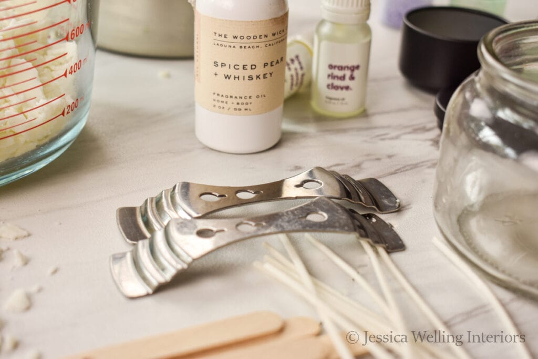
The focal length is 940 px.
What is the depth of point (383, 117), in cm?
47.0
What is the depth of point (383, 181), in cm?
41.2
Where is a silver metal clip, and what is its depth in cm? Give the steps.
Location: (226, 232)
Endpoints: (110, 264), (375, 215)
Span in the image = √((375 - 110)² + (264 - 215)²) = 269 px
Real span ≈ 9.8 cm
Distance from the camera = focal length · real span / span in the image = 940 · 9.8 / 269 = 34.2 cm
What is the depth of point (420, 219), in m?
0.385
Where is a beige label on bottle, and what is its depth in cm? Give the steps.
Location: (240, 64)
Endpoints: (240, 21), (240, 114)
Span in the image = 114 - 21 = 93 px
Real span ≈ 4.0 cm
Distance from the camera = focal length · real span / span in the image = 940 · 4.0 / 93 = 40.4 cm
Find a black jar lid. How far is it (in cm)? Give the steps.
Location: (443, 44)
Endpoints: (403, 74), (489, 13)
Span in the image = √((489 - 403)² + (74 - 13)²) = 105 px
Real span ≈ 5.4 cm
Distance from the camera = focal length · real span / span in the image = 940 · 5.4 / 105 = 48.3 cm
